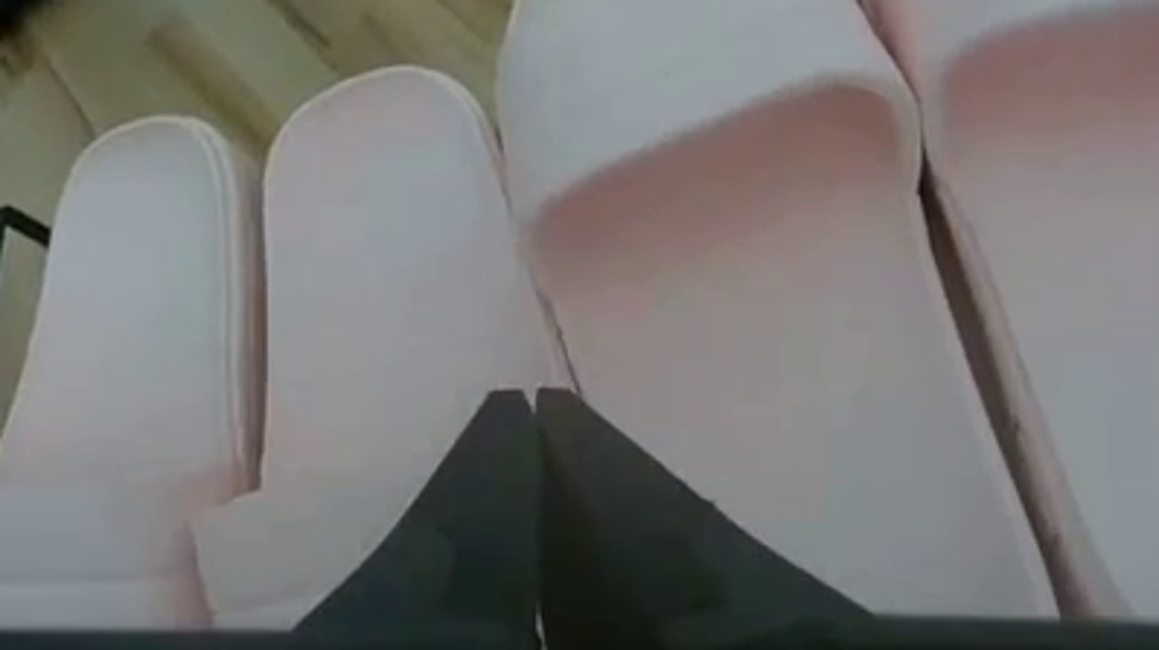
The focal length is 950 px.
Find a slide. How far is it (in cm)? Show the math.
Location: (709, 126)
Opposite edges: (555, 314), (922, 210)
Size in the image = √((922 − 555)² + (314 − 210)²) = 381 px
Actual size ≈ 8.7 cm
Depth = focal length × actual size ÷ size in the image = 950 × 8.7 ÷ 381 = 21.7 cm
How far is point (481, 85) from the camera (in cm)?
50.4
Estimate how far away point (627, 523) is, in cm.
7.3
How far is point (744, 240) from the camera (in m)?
0.219
